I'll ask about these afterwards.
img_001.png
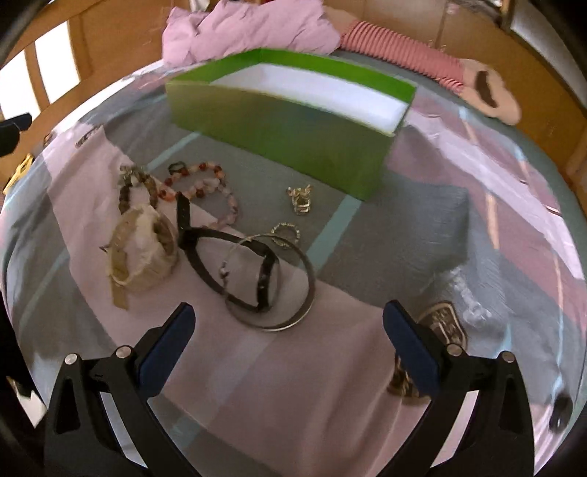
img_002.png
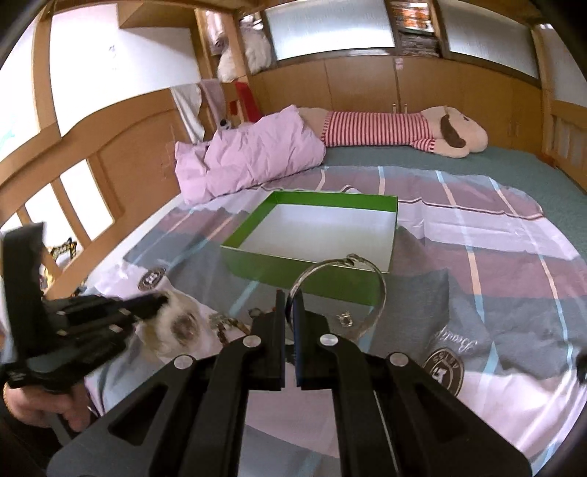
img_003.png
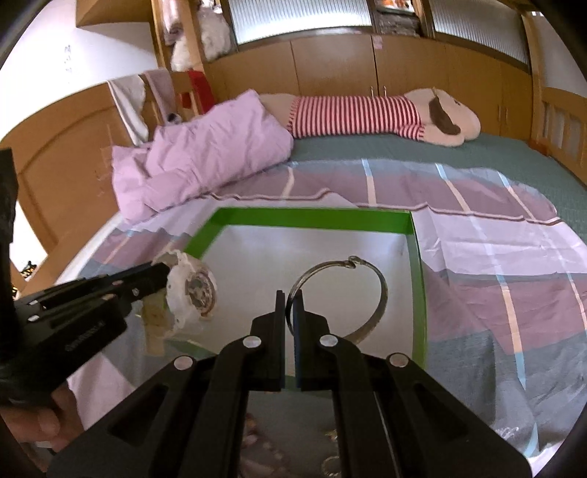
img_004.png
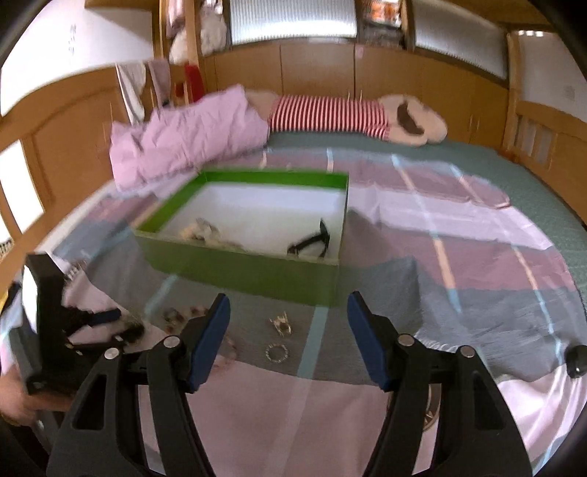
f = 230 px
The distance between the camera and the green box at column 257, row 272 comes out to 0.227 m.
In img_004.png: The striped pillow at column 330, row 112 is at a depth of 0.856 m.
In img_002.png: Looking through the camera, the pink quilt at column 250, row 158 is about 0.709 m away.
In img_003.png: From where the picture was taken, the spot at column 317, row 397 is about 0.172 m away.
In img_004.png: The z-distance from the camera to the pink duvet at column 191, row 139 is 0.577 m.
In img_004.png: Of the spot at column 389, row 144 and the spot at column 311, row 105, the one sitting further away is the spot at column 311, row 105.
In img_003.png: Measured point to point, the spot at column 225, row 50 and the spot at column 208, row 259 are 1.160 m apart.
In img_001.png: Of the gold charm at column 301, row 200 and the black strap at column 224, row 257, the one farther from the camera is the gold charm.
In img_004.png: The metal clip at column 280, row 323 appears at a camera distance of 0.220 m.
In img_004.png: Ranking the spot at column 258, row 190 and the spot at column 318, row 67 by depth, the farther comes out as the spot at column 318, row 67.
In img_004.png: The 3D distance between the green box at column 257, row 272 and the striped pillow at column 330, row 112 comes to 0.880 m.
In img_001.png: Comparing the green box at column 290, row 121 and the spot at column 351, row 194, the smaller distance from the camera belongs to the green box at column 290, row 121.
